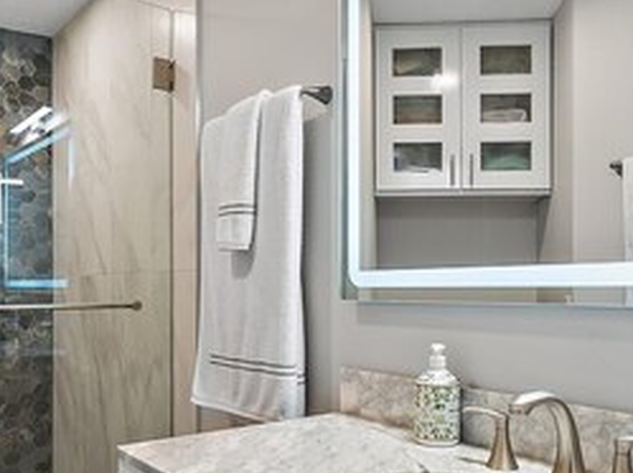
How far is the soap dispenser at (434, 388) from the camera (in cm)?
126.6
